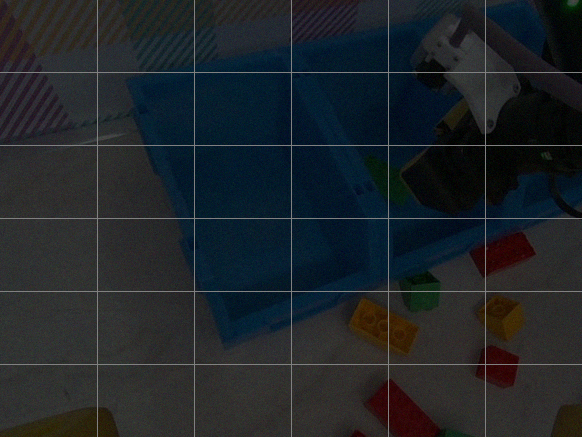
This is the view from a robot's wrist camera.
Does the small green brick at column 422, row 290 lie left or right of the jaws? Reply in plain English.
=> To line up with the small green brick at column 422, row 290, the gripper must shift right.
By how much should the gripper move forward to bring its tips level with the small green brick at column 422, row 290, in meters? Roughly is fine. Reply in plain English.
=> Moving straight along its axis, the tool tip reaches the level of the small green brick at column 422, row 290 after 0.31 m.
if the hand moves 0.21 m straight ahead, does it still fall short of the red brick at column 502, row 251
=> yep
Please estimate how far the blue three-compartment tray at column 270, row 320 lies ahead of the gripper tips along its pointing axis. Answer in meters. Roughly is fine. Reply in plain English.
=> Moving straight along its axis, the tool tip reaches the level of the blue three-compartment tray at column 270, row 320 after 0.24 m.
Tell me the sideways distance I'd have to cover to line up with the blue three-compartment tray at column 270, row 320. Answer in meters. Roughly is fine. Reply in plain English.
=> The left-right offset of the blue three-compartment tray at column 270, row 320 with respect to the end effector is 0.05 m left.
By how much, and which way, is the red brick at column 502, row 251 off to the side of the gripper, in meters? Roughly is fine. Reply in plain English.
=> With respect to the gripper tips, the lateral displacement of the red brick at column 502, row 251 is 0.19 m right.
